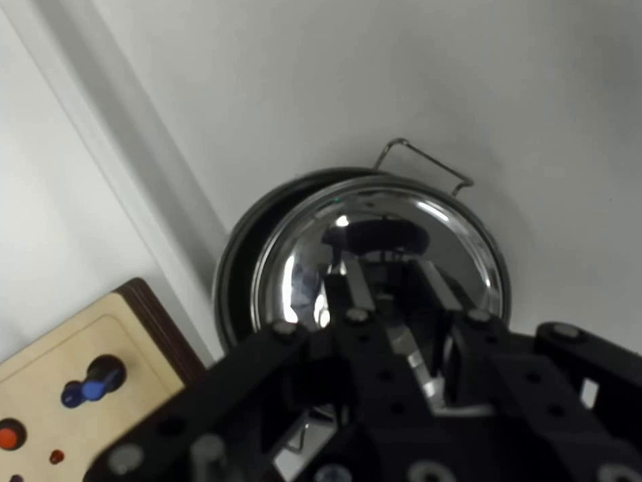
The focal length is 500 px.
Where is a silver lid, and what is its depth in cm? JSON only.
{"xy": [379, 217], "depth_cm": 18.1}
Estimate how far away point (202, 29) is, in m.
0.211
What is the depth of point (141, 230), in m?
0.200
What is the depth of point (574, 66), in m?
0.205
